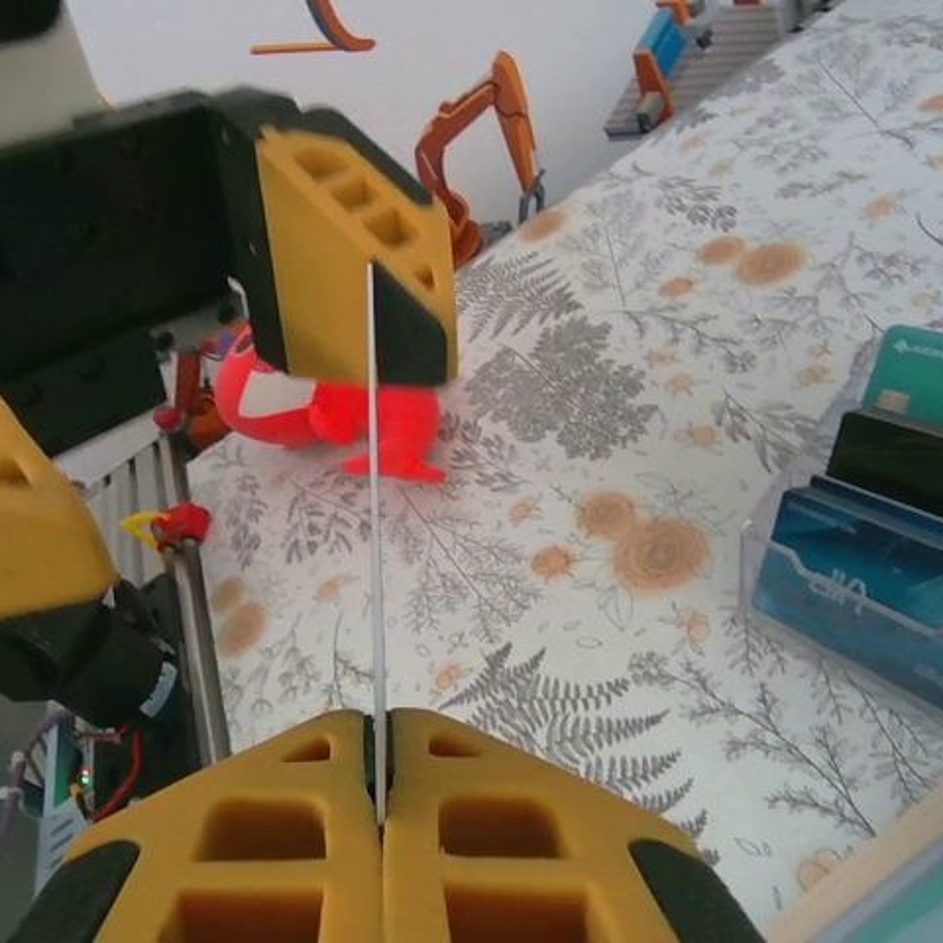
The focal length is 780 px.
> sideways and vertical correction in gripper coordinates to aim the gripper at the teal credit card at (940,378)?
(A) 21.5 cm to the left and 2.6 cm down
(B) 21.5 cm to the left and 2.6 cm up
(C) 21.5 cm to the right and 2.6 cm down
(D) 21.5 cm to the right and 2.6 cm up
C
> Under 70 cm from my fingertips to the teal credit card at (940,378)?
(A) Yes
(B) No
A
